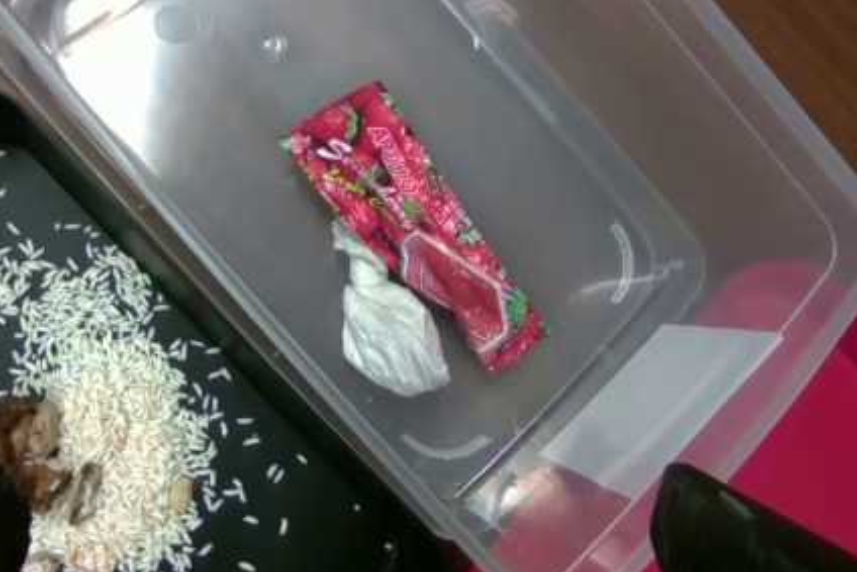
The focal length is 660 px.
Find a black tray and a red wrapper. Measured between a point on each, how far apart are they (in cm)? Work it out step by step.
Black tray: at (300, 506), depth ≈ 27.5 cm
Red wrapper: at (411, 223), depth ≈ 27.7 cm
Gap across the image ≈ 12.8 cm
Depth gap = 27.7 − 27.5 = 0.2 cm
Total distance = √(gap across the image² + depth gap²) = √(12.8² + 0.2²) = 12.8 cm
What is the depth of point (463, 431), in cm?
28.9
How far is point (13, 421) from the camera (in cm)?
24.3
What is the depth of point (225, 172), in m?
0.287
